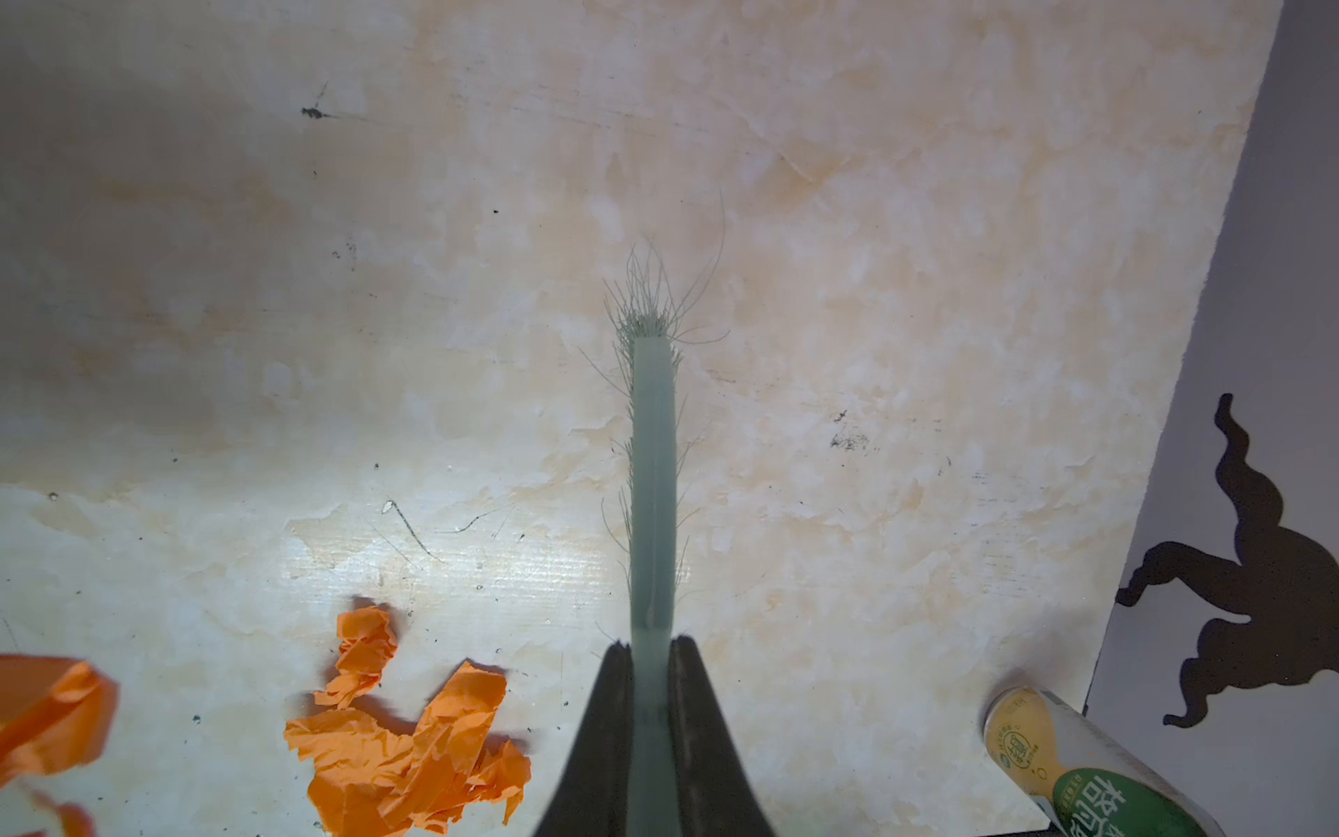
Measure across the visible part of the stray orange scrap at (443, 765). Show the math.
Actual size ≈ 11.6 cm
Edges: (329, 709), (520, 803)
Size in the image = √((520 − 329)² + (803 − 709)²) = 213 px
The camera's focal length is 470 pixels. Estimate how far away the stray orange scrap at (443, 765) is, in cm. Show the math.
Depth = focal length × actual size ÷ size in the image = 470 × 11.6 ÷ 213 = 25.6 cm
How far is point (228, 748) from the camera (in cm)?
25.3
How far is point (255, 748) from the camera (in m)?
0.256
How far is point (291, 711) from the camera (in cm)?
25.7
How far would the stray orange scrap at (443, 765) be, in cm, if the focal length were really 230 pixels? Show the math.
Depth = focal length × actual size ÷ size in the image = 230 × 11.6 ÷ 213 = 12.5 cm
